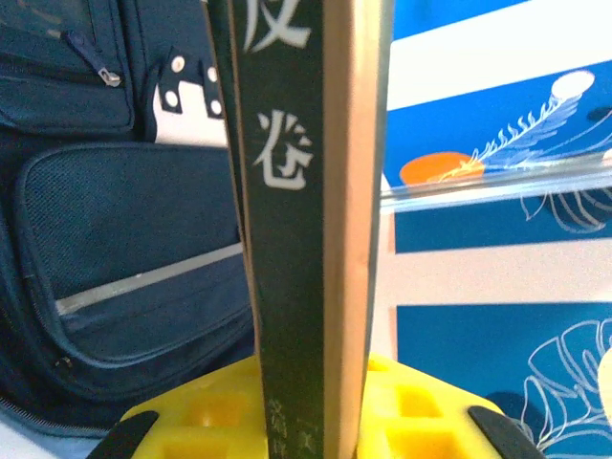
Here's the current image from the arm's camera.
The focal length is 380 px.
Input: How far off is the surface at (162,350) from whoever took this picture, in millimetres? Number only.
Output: 281
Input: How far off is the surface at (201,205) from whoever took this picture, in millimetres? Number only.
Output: 348
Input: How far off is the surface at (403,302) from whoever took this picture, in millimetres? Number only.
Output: 765
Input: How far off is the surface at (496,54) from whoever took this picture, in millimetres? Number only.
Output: 487
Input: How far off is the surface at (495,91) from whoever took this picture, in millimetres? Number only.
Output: 550
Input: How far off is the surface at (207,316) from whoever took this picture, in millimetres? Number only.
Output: 332
